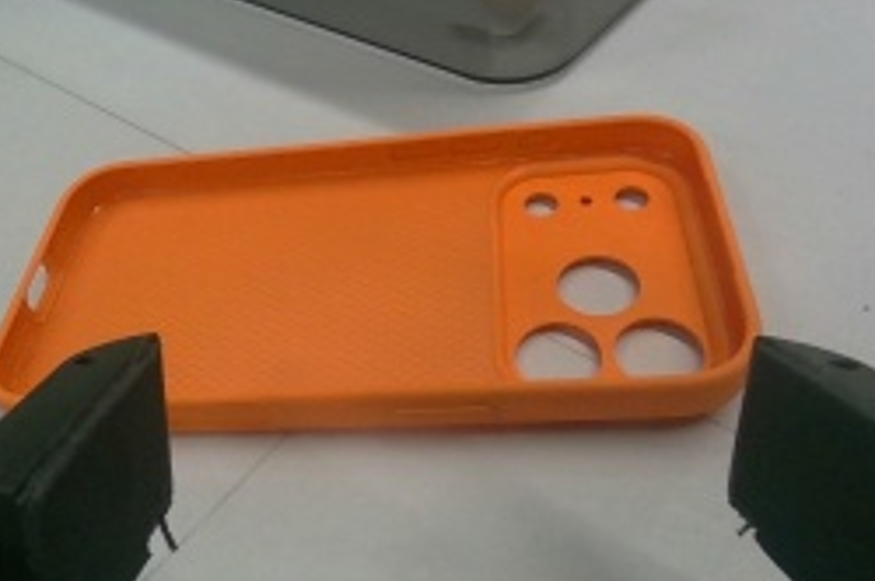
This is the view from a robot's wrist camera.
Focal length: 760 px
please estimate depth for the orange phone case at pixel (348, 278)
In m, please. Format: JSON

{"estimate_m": 0.169}

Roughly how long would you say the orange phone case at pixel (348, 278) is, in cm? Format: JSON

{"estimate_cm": 15.8}

